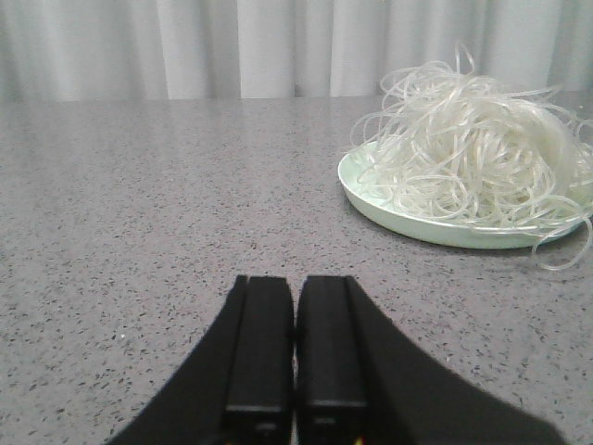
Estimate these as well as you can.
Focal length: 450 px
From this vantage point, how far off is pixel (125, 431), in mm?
Estimated at 62 millimetres.
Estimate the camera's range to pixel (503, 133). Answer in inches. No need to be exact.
I'd say 11 inches.
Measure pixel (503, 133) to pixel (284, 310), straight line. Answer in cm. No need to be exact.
That's roughly 23 centimetres.
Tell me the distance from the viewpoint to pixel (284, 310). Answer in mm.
100 millimetres.
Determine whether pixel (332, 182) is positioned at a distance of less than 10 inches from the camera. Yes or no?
no
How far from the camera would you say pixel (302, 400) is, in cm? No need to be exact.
Close to 8 centimetres.
